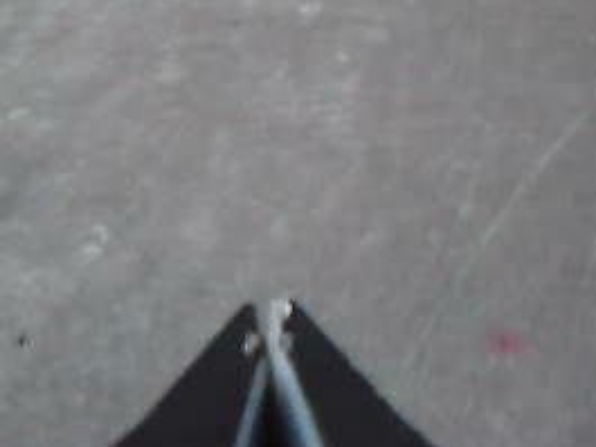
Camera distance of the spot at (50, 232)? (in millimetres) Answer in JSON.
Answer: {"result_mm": 395}
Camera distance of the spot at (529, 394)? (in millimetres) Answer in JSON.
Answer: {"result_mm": 293}
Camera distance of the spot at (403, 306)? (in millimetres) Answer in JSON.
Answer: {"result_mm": 329}
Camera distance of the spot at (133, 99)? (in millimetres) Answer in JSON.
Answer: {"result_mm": 472}
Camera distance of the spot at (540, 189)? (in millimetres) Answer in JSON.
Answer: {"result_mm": 367}
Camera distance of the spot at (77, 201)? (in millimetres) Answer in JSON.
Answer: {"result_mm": 410}
